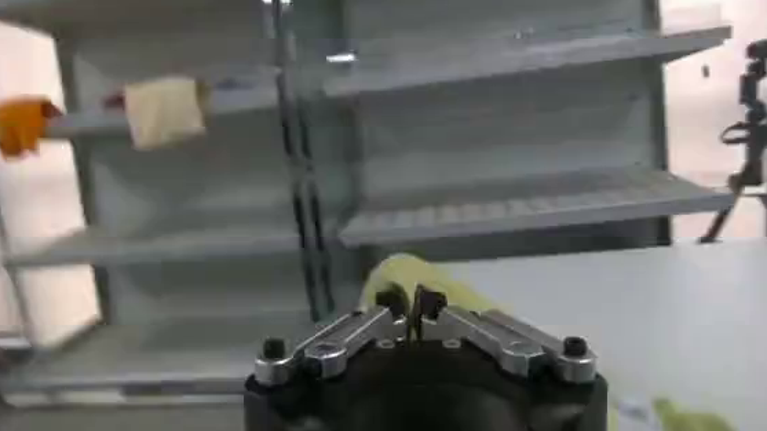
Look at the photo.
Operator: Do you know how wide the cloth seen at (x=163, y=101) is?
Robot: 18.5 cm
